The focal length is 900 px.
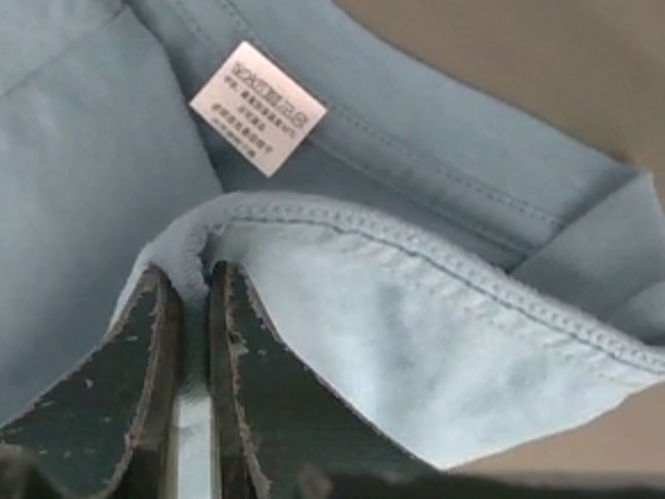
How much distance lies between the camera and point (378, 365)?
0.205 meters

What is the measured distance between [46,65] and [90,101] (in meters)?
0.013

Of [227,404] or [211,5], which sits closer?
[227,404]

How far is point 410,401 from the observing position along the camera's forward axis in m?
0.215

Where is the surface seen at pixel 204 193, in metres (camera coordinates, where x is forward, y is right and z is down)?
(0.210, -0.030, -0.013)

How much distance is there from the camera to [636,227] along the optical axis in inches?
8.45

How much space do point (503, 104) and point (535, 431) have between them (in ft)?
0.255

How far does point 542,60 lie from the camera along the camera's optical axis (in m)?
0.208

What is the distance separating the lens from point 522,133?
213 millimetres

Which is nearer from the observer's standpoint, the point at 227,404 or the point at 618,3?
the point at 227,404

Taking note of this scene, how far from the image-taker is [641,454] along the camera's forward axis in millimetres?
251

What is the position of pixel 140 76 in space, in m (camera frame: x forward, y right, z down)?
(0.201, -0.044, -0.040)

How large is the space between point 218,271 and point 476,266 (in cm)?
6.5

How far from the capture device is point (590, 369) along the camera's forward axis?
20.7cm

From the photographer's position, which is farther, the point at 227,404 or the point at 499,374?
the point at 499,374

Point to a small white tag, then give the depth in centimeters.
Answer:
(257,104), 20.3 centimeters

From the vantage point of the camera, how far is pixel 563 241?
0.720ft

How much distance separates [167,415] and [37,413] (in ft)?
0.041
